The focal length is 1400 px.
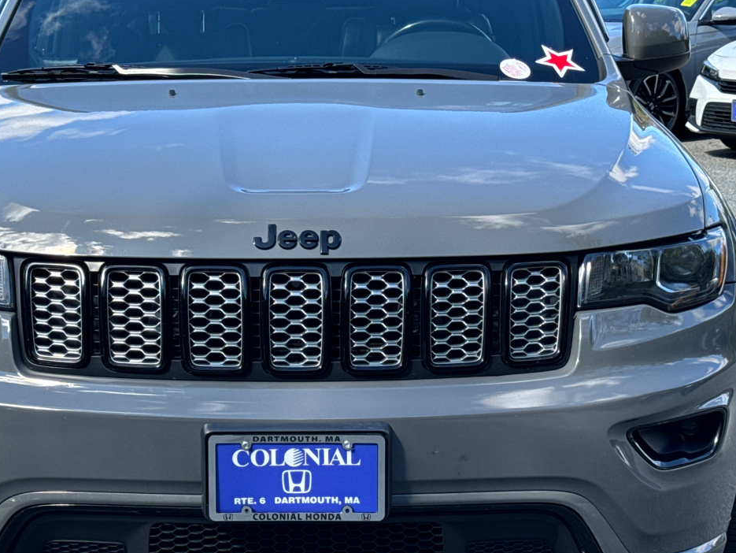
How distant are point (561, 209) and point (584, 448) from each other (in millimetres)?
453

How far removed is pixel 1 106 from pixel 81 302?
97 cm

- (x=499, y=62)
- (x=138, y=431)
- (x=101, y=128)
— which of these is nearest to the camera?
(x=138, y=431)

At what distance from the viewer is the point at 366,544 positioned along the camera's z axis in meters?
2.64

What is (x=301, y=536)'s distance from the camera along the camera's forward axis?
2.63 m

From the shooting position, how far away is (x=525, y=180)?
9.08 ft

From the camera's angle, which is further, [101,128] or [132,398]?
[101,128]

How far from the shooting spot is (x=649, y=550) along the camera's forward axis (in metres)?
2.72

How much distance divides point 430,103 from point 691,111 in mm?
9180

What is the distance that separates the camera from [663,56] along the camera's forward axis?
4.46 meters

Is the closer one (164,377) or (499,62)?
(164,377)

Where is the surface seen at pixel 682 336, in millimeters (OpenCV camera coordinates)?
(600, 115, 2706)

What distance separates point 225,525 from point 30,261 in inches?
24.2

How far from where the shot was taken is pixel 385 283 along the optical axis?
260cm

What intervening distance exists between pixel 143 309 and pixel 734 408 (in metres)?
1.17

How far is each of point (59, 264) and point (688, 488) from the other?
1.27m

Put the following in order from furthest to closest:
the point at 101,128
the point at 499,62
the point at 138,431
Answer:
the point at 499,62 > the point at 101,128 > the point at 138,431

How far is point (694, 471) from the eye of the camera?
107 inches

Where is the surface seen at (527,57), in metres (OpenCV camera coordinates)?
(0.44, -0.60, 3.91)

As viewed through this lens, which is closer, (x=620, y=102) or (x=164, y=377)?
(x=164, y=377)

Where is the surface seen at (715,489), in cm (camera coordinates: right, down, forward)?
(68, 42, 277)

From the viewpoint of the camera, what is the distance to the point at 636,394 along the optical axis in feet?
8.54

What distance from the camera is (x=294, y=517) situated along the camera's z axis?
8.42 feet
